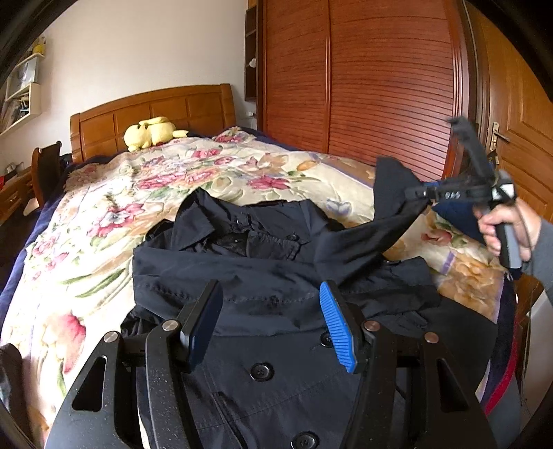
Operator: Estimate the distance from the camera to the spot at pixel (403, 188).
Robot: 24.3 cm
Operator: Estimate the distance from the camera to the spot at pixel (283, 252).
Robot: 38.9 cm
Operator: Estimate the distance from the camera to the spot at pixel (117, 311).
Robot: 25.6 cm
Operator: Estimate the distance from the camera to the spot at pixel (300, 334).
Robot: 24.2 cm
Operator: Estimate the distance from the camera to the spot at pixel (231, 311).
Robot: 25.9 cm
Operator: Estimate the distance from the camera to the spot at pixel (332, 352).
Robot: 21.1 cm
